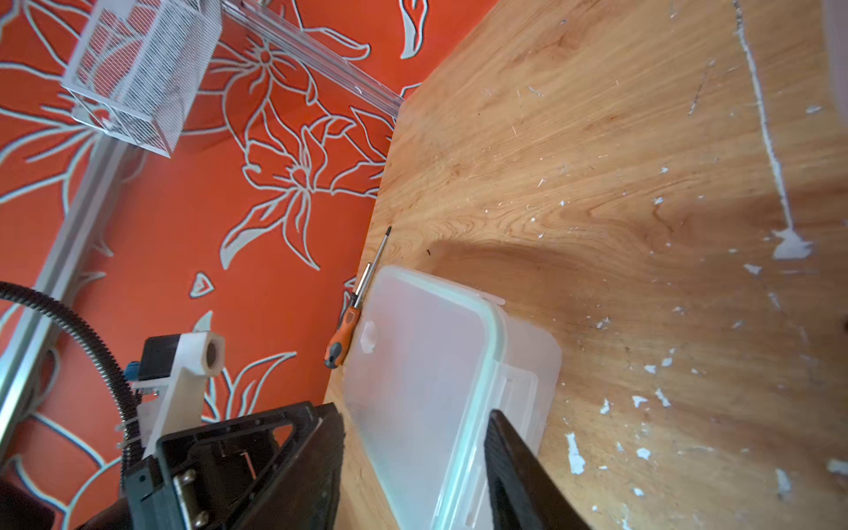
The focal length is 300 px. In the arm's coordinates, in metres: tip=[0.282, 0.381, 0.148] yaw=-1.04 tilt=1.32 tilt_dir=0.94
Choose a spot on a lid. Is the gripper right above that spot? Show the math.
Lid: pixel (428, 339)
Where the gripper would land: (634, 453)
Offset right in the picture ~ -0.075 m
Offset up in the picture ~ 0.066 m
Picture right, in the arm's axes = (cos(yaw), sin(yaw)) = (cos(-1.04), sin(-1.04)) = (0.506, -0.862)
Picture up, in the arm's axes = (-sin(yaw), cos(yaw)) = (0.862, 0.506)
Move = offset right * picture right + offset up * picture up = -0.075 * (0.506, -0.862) + 0.066 * (0.862, 0.506) = (0.019, 0.098) m
Goal = tip + move = (0.282, 0.381) + (0.019, 0.098) = (0.301, 0.479) m
Distance to move = sqrt(0.019**2 + 0.098**2) = 0.100 m
Lined up (within 0.02 m)? 0.100 >= 0.02, so no
